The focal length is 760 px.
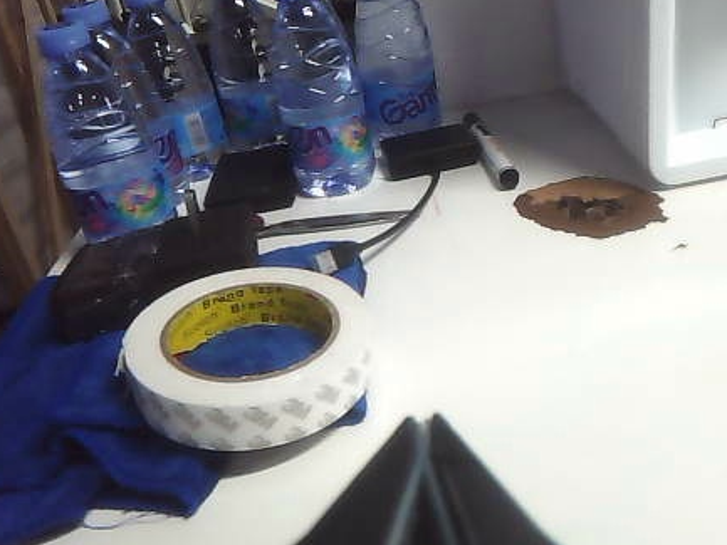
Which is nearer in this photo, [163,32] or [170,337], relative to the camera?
[170,337]

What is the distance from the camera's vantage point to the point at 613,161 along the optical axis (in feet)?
1.85

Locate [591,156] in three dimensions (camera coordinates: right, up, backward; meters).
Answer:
(0.177, 0.090, -0.578)

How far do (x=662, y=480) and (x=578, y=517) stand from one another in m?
0.04

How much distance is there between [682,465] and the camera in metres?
0.31

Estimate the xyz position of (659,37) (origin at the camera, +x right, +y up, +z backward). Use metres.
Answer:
(0.181, 0.144, -0.454)

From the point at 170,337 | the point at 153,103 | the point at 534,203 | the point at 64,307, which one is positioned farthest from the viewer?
the point at 153,103

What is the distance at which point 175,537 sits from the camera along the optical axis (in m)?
0.34

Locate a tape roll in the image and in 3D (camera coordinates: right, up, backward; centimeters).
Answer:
(247,356), at (-5.8, -4.2, -39.2)

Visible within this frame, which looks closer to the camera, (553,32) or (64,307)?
(64,307)

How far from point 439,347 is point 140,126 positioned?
29.4 centimetres

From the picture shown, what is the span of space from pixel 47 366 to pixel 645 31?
405 mm

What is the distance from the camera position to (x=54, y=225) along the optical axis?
2.21 m

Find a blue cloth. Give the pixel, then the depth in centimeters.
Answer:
(29, 428), 40.1 centimeters

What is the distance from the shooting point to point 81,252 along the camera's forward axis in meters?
0.50

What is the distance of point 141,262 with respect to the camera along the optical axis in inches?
17.97

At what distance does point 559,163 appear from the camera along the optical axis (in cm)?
58.1

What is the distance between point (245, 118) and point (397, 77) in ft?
0.48

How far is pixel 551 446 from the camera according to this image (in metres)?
0.34
